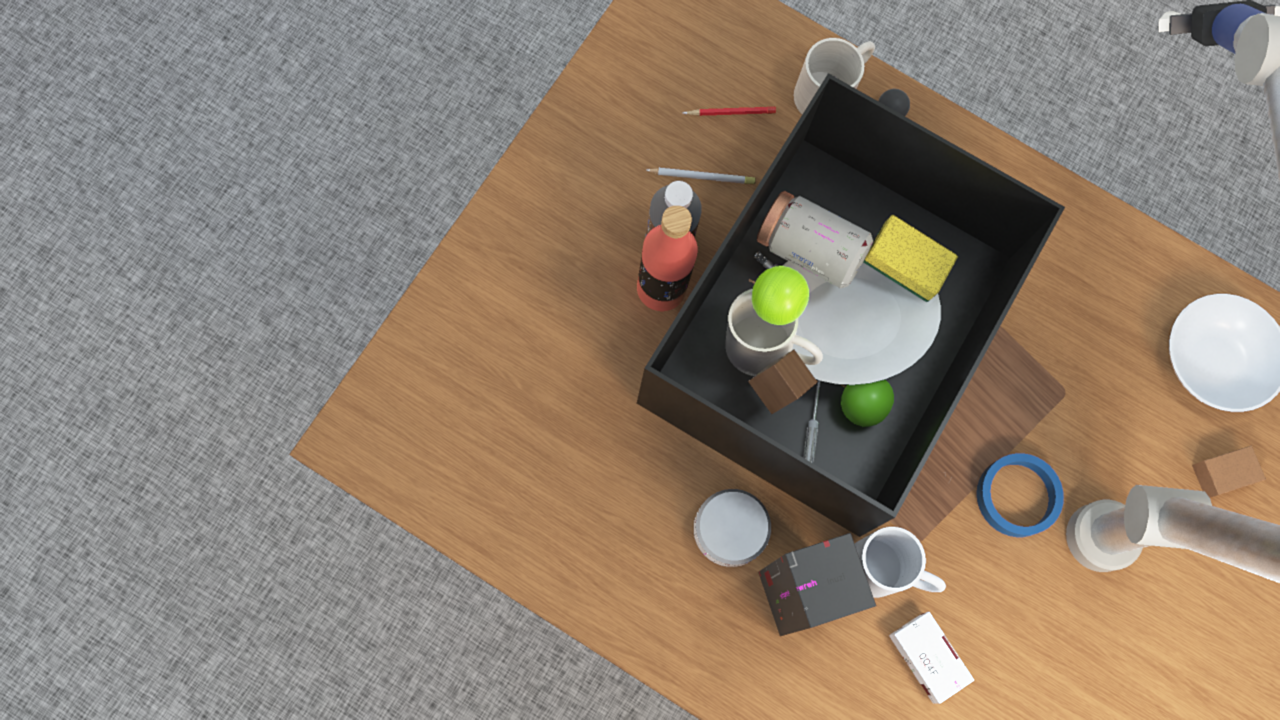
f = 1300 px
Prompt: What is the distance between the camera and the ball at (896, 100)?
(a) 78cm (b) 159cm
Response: b

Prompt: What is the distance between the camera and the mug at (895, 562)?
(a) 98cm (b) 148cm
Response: b

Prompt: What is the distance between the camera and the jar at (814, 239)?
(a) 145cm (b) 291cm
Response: a

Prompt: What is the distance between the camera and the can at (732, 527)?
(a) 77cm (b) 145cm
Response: b

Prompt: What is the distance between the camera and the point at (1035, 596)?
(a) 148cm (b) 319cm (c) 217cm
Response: a

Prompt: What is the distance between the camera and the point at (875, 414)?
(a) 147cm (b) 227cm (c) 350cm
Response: a

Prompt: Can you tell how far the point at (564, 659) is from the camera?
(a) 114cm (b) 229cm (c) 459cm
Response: b

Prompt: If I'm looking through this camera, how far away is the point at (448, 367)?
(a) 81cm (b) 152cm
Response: b

